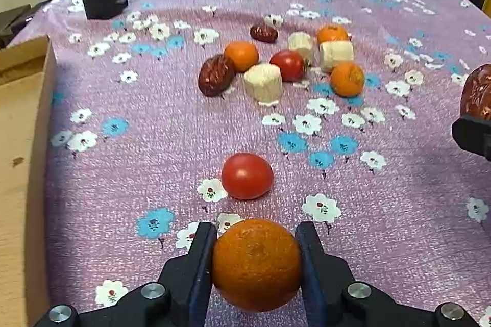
**How wide should I open the fingers to get around the red tomato located at (246,173)?**
3.2 cm

